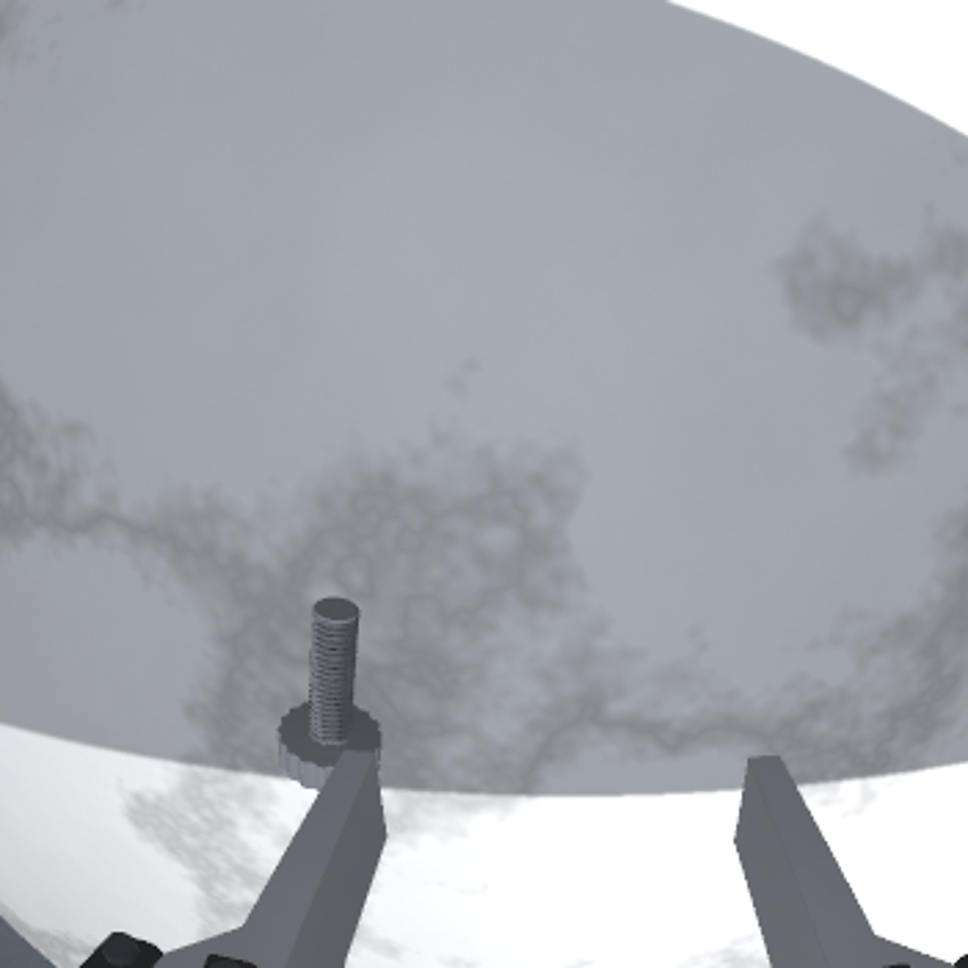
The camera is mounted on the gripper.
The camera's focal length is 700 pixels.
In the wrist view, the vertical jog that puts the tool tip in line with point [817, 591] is 0.016 m up.
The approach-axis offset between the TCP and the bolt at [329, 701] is 0.048 m.
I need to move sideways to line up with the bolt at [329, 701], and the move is 0.059 m left.
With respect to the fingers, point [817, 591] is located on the right.
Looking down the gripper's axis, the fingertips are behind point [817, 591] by 0.063 m.
